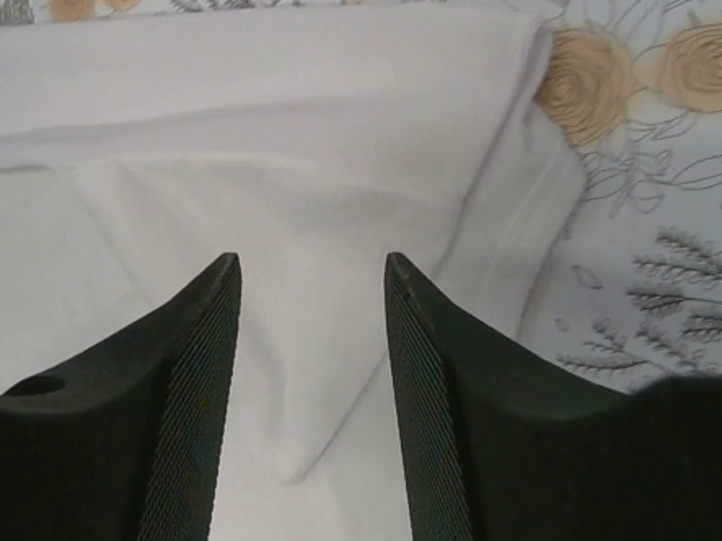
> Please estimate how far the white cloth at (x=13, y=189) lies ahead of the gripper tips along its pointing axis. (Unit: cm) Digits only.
14.9
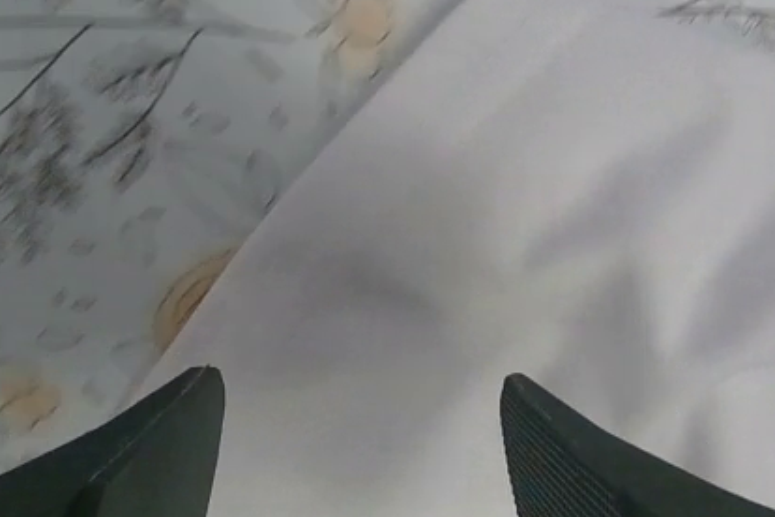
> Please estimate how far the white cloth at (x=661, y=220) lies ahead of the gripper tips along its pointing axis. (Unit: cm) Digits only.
4.2
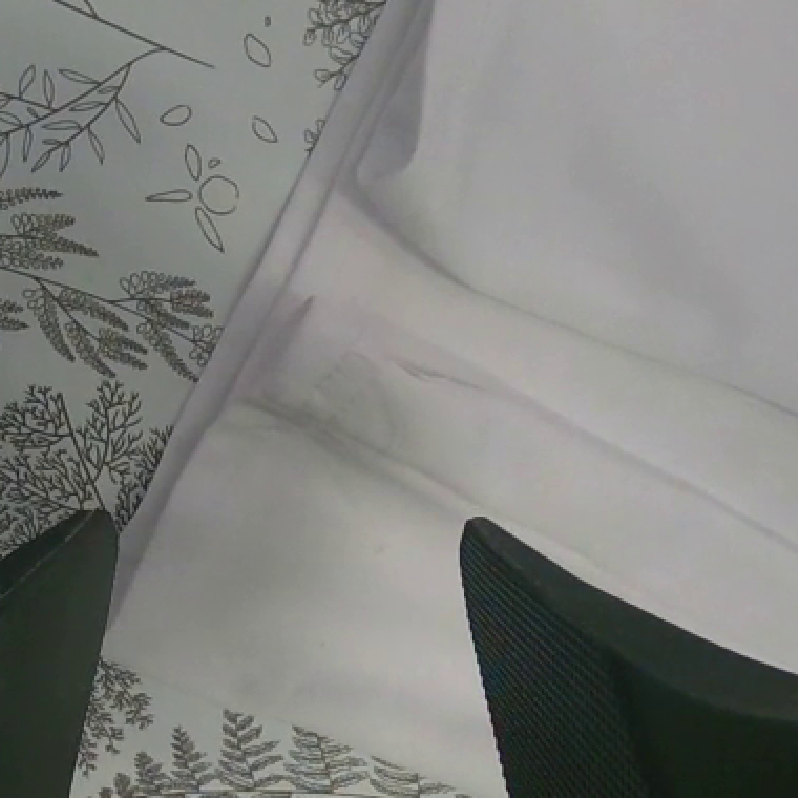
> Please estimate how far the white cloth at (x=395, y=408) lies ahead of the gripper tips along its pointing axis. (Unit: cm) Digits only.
4.5
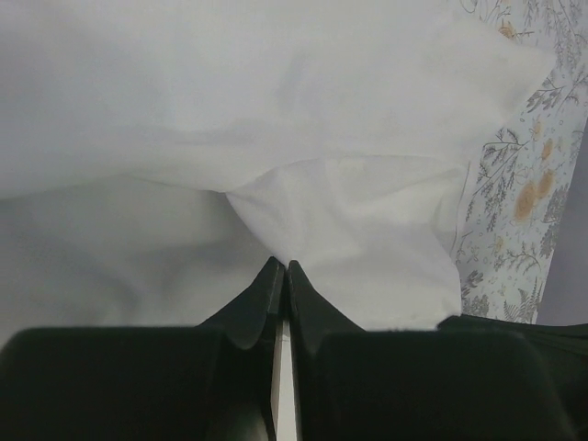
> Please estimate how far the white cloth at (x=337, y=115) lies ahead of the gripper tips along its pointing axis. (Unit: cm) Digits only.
7.8
